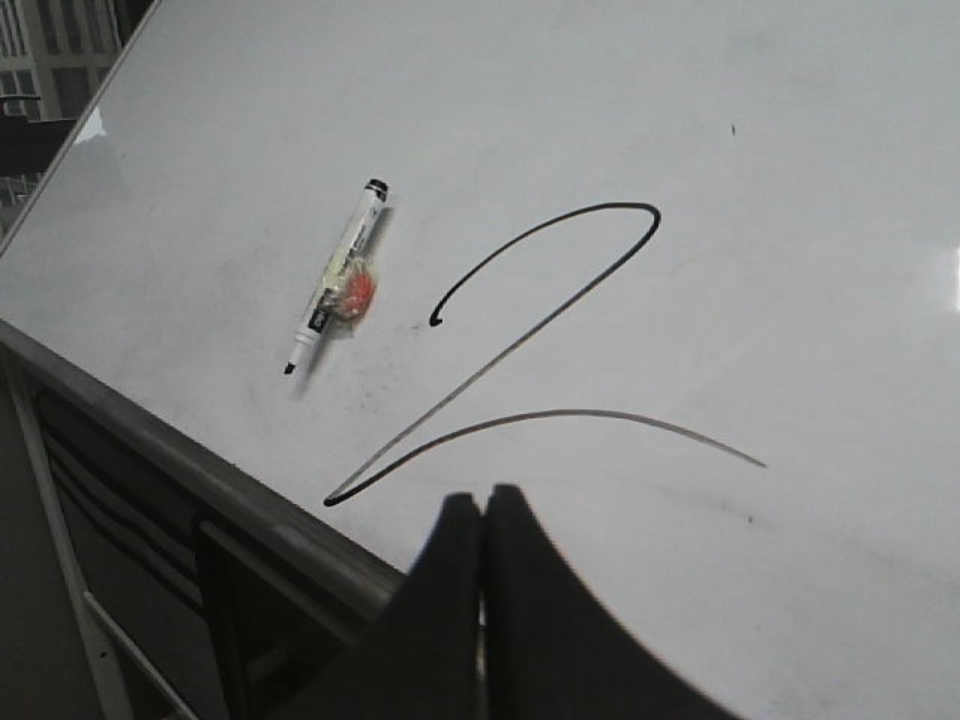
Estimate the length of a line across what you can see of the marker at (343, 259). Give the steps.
Actual span ~ 13.7 cm
Edges: (288, 374), (382, 182)
Apparent span = sqrt((382 - 288)**2 + (374 - 182)**2) = 214 px
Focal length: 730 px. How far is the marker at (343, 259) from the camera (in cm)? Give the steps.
Depth = focal length * actual span / apparent span = 730 * 13.7 / 214 = 46.7 cm
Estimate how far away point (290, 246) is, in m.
0.535
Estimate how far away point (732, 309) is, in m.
0.327
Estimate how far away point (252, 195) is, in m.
0.592
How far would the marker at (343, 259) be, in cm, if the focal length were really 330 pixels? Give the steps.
Depth = focal length * actual span / apparent span = 330 * 13.7 / 214 = 21.1 cm
